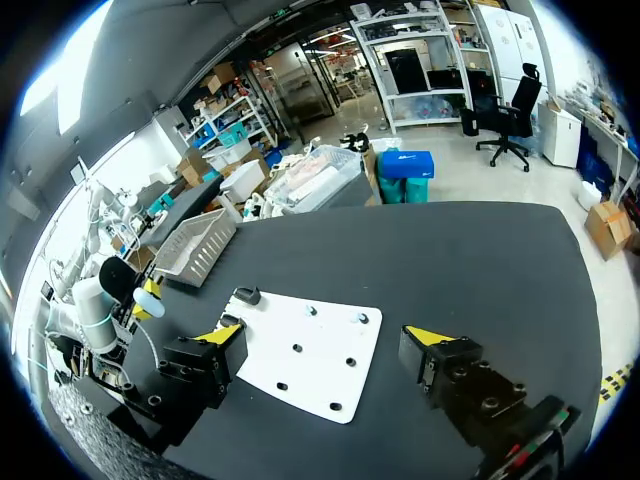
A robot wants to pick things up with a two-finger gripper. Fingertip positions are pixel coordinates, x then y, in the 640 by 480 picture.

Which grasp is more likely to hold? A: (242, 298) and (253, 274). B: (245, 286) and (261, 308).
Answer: B

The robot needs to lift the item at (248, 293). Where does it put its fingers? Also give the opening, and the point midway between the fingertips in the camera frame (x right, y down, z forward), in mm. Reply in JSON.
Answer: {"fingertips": [[239, 312], [255, 282]], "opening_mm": 68, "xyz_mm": [-145, 88, 373]}

